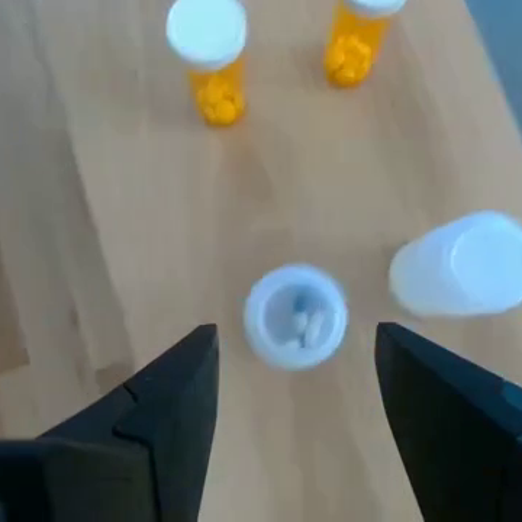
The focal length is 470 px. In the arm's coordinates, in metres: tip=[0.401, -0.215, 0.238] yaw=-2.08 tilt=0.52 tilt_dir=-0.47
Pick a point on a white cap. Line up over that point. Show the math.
White cap: pixel (208, 22)
Where the gripper would land: (295, 339)
Gap right in the picture ≈ -0.029 m
Gap up in the picture ≈ 0.103 m
Picture right, in the arm's axes = (cos(yaw), sin(yaw)) = (cos(-2.08), sin(-2.08)) = (-0.487, -0.873)
Picture up, in the arm's axes = (-sin(yaw), cos(yaw)) = (0.873, -0.487)
Move = gap right × picture right + gap up × picture up = -0.029 × (-0.487, -0.873) + 0.103 × (0.873, -0.487) = (0.104, -0.025) m
Goal = tip + move = (0.401, -0.215) + (0.104, -0.025) = (0.505, -0.240) m
Distance to move = √(0.104² + (-0.025)²) = 0.107 m
Already lined up (within 0.02 m)? 0.107 ≥ 0.02, so no
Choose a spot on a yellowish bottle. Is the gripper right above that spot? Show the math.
Yellowish bottle: pixel (342, 60)
Where the gripper would land: (295, 339)
Gap right in the picture ≈ 0.024 m
Gap up in the picture ≈ 0.122 m
Picture right, in the arm's axes = (cos(yaw), sin(yaw)) = (cos(-2.08), sin(-2.08)) = (-0.487, -0.873)
Picture up, in the arm's axes = (-sin(yaw), cos(yaw)) = (0.873, -0.487)
Move = gap right × picture right + gap up × picture up = 0.024 × (-0.487, -0.873) + 0.122 × (0.873, -0.487) = (0.095, -0.080) m
Goal = tip + move = (0.401, -0.215) + (0.095, -0.080) = (0.496, -0.295) m
Distance to move = √(0.095² + (-0.080)²) = 0.124 m
Lined up (within 0.02 m)? 0.124 ≥ 0.02, so no
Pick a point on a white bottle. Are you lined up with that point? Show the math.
White bottle: pixel (464, 270)
Where the gripper would land: (295, 339)
Gap right in the picture ≈ 0.052 m
Gap up in the picture ≈ 0.022 m
Picture right, in the arm's axes = (cos(yaw), sin(yaw)) = (cos(-2.08), sin(-2.08)) = (-0.487, -0.873)
Picture up, in the arm's axes = (-sin(yaw), cos(yaw)) = (0.873, -0.487)
Move = gap right × picture right + gap up × picture up = 0.052 × (-0.487, -0.873) + 0.022 × (0.873, -0.487) = (-0.006, -0.056) m
Goal = tip + move = (0.401, -0.215) + (-0.006, -0.056) = (0.395, -0.271) m
Distance to move = √((-0.006)² + (-0.056)²) = 0.056 m
Lined up (within 0.02 m)? 0.056 ≥ 0.02, so no
